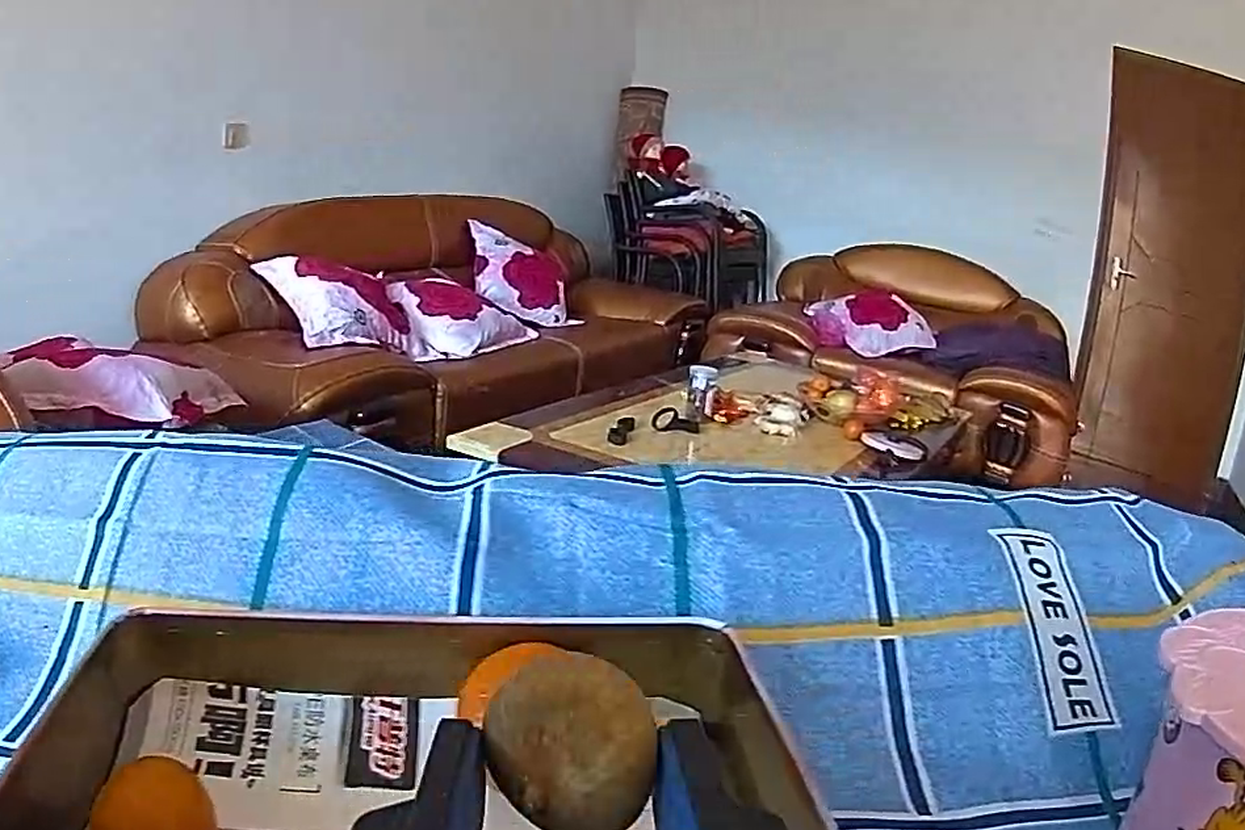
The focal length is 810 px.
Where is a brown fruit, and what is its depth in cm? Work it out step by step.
Location: (569, 722)
Endpoints: (486, 747), (655, 747)
Size in the image = 655 - 486 = 169 px
Actual size ~ 2.4 cm
Distance from the camera = focal length * actual size / size in the image = 810 * 2.4 / 169 = 11.5 cm
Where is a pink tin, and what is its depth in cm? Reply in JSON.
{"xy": [1233, 770], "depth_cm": 14.7}
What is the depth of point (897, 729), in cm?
26.5
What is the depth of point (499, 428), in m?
1.607
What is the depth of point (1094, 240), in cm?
312.8
